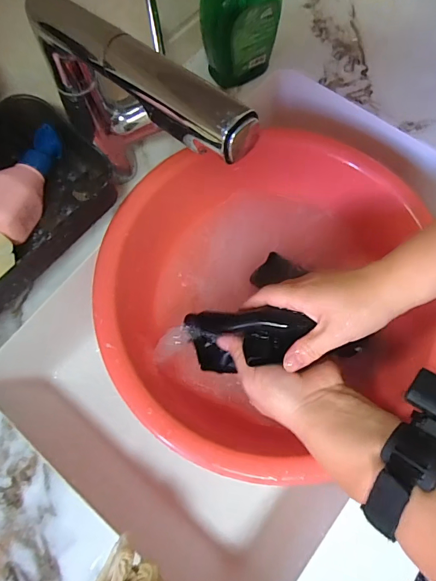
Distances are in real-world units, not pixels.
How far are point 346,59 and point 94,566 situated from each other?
60.7 cm

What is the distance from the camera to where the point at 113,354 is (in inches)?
14.55

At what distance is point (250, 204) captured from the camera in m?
0.496

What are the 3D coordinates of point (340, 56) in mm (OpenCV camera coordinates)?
(163, -311, 495)

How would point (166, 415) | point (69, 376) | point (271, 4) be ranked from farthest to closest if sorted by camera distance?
point (69, 376), point (271, 4), point (166, 415)

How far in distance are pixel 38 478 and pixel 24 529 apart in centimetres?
3.6

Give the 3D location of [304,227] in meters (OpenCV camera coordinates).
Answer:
(0.113, -0.083, 0.503)

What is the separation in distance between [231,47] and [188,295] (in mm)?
290

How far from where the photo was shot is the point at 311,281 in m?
0.340

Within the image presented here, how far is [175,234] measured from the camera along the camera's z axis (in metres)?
0.481

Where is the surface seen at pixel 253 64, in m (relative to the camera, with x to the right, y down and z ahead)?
(0.044, -0.273, 0.455)

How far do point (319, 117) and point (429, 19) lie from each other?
22.5 cm

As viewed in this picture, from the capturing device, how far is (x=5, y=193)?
31.7cm

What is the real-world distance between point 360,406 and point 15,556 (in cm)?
29.2

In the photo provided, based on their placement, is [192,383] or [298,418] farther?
[192,383]

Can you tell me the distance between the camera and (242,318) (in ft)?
1.205

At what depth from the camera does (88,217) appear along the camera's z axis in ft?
1.141

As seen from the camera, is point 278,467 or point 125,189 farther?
point 125,189

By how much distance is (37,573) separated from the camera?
1.072 feet

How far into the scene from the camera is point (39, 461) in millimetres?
352

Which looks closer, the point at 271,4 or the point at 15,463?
the point at 15,463

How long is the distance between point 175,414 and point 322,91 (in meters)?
0.421

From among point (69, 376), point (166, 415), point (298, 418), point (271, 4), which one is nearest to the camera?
point (298, 418)
